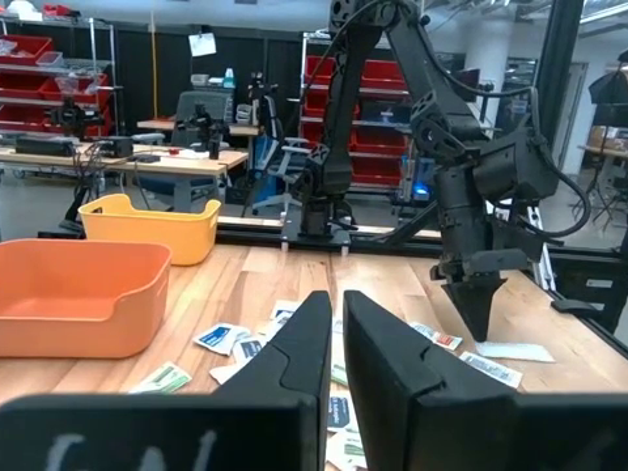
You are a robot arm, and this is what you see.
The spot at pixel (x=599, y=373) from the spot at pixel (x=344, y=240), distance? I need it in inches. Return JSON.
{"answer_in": 17}
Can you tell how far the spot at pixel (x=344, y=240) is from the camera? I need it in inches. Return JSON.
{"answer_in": 30}
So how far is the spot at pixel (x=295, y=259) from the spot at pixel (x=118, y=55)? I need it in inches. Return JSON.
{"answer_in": 184}
